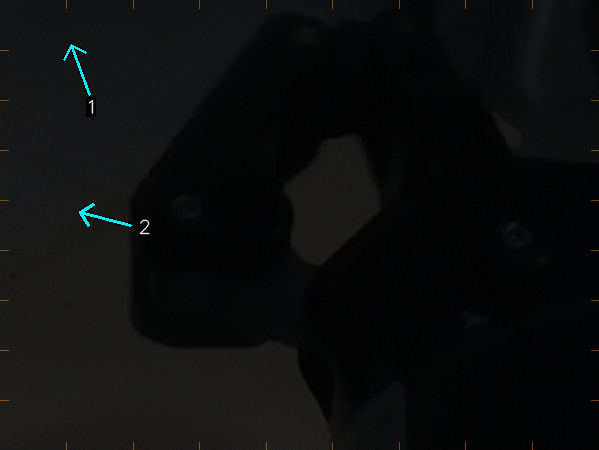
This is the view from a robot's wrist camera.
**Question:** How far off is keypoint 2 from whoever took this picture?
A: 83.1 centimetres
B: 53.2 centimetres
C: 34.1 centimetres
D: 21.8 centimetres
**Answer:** B: 53.2 centimetres

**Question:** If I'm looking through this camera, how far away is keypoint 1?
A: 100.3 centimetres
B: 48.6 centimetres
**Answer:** B: 48.6 centimetres

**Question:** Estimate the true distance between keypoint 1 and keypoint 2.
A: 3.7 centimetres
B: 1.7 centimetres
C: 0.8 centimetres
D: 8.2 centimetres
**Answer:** D: 8.2 centimetres

